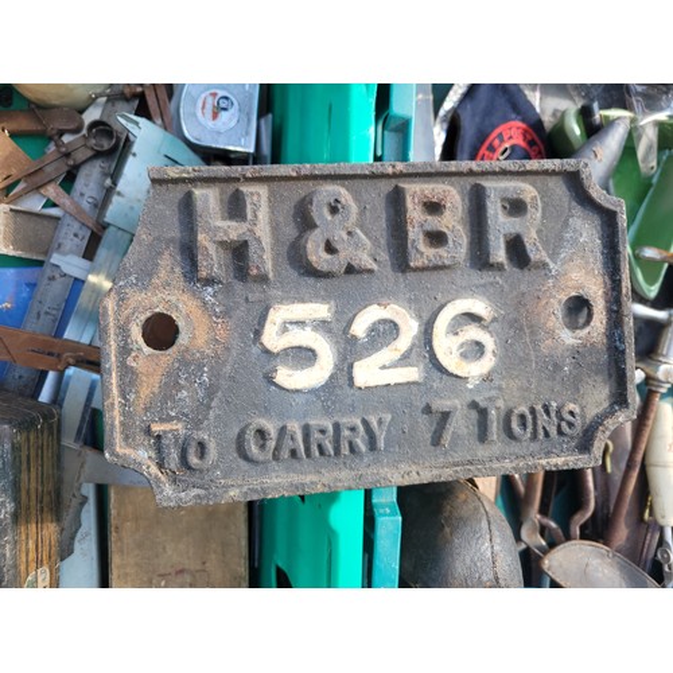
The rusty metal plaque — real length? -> I make the rusty metal plaque about 253 mm.
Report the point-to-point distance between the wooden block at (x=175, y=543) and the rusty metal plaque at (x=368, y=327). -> Estimated: 234 mm.
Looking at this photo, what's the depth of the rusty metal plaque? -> Looks like 430 mm.
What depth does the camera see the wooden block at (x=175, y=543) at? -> 577 mm from the camera.
